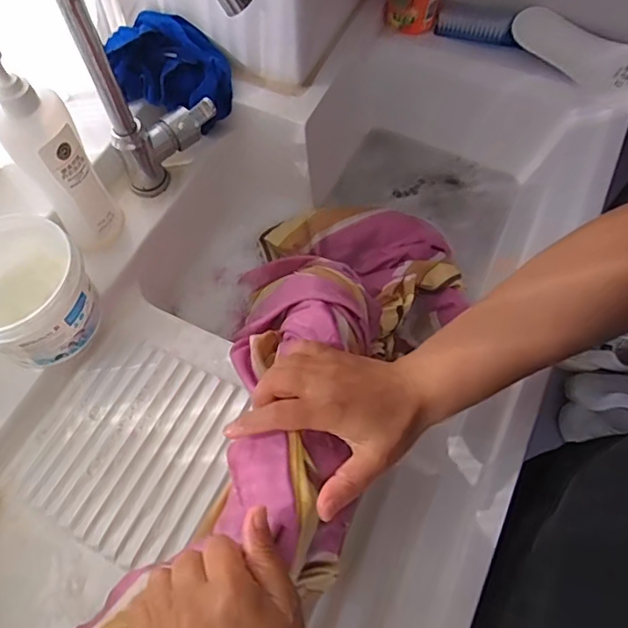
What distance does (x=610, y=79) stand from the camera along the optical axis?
65.8cm

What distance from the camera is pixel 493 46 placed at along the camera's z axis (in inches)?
27.35

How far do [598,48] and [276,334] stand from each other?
540mm

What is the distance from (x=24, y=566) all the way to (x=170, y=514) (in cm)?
13.4

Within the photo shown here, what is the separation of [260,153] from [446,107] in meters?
0.288

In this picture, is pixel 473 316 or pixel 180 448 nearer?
pixel 473 316

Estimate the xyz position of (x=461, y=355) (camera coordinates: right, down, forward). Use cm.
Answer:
(10.8, 3.0, 38.9)

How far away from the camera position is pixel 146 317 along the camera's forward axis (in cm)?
56.4

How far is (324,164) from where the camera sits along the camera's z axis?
87.7 cm

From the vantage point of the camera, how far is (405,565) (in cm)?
43.1

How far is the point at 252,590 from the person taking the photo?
29.7 cm

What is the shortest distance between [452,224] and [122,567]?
0.609 meters

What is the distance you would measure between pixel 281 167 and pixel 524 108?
335 mm

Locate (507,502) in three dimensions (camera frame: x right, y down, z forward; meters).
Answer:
(0.161, 0.157, 0.449)

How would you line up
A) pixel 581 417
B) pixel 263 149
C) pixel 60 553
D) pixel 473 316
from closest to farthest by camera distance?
pixel 473 316, pixel 60 553, pixel 263 149, pixel 581 417

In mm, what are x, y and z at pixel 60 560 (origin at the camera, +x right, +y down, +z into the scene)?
(-223, 216, 444)

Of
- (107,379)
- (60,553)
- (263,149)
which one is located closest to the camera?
(60,553)

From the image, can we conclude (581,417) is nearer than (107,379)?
No

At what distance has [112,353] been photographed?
1.773 feet

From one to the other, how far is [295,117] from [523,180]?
352 mm

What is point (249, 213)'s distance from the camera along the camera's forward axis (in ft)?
2.375

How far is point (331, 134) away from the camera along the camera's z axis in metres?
0.842

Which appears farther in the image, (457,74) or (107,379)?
(457,74)
